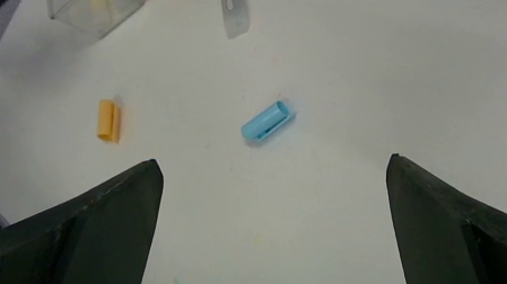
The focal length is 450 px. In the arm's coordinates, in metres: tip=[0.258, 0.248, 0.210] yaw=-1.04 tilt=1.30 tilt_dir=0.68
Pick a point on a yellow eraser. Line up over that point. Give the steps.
Yellow eraser: pixel (110, 113)
Going straight down, the gripper lands at: (411, 230)
Offset right in the image ≈ -0.287 m
Offset up in the image ≈ 0.133 m
Image right, in the arm's axes = (cos(yaw), sin(yaw)) = (cos(-1.04), sin(-1.04)) = (0.506, -0.862)
Image up, in the arm's axes = (-sin(yaw), cos(yaw)) = (0.862, 0.506)
Move = offset right × image right + offset up × image up = -0.287 × (0.506, -0.862) + 0.133 × (0.862, 0.506) = (-0.031, 0.315) m
Target = tip + move = (0.258, 0.248) + (-0.031, 0.315) = (0.227, 0.563) m
Length of the move = √((-0.031)² + 0.315²) = 0.317 m
Lined up already (within 0.02 m)? 0.317 ≥ 0.02, so no
